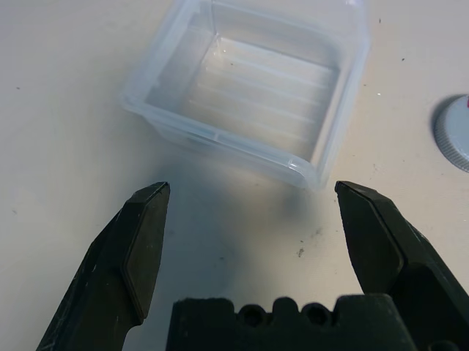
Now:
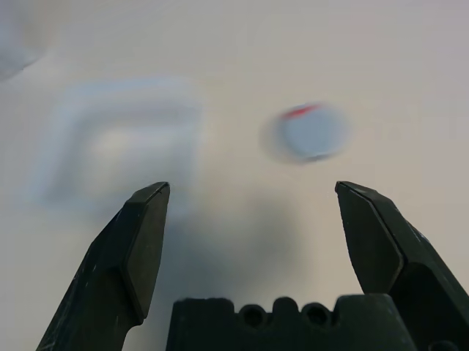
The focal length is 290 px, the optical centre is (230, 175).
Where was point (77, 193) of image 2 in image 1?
[157, 122]
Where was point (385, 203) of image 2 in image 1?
on the gripper
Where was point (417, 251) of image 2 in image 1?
on the gripper
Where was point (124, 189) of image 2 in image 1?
[220, 140]
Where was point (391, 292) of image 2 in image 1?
on the gripper
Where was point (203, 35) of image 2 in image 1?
out of view
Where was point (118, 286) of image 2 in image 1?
on the gripper
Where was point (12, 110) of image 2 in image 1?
out of view
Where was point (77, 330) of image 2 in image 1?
on the gripper
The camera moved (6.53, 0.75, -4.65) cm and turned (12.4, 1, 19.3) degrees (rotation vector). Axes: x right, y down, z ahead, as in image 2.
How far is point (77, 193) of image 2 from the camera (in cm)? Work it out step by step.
Same point in image 1: (157, 122)
Lens distortion: small
Corrected for the turn = (157, 122) rotated by (-12.4, -1, -19.3) degrees = (149, 212)
Shift in x = 149 − 77 = 72 px
Pixels from centre = 149 − 230 = -81 px
Depth = (focal length × move right − pixels from centre × move ahead) ÷ shift = (290 × 6.53 − (-81) × (-4.65)) ÷ 72 = (1893.7 − 376.65) ÷ 72 = 1517.05 ÷ 72 = 21.1 cm
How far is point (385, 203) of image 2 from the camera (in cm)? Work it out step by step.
Same point in image 1: it moves with the camera, so can't triangulate
Depth ≈ 9.6 cm
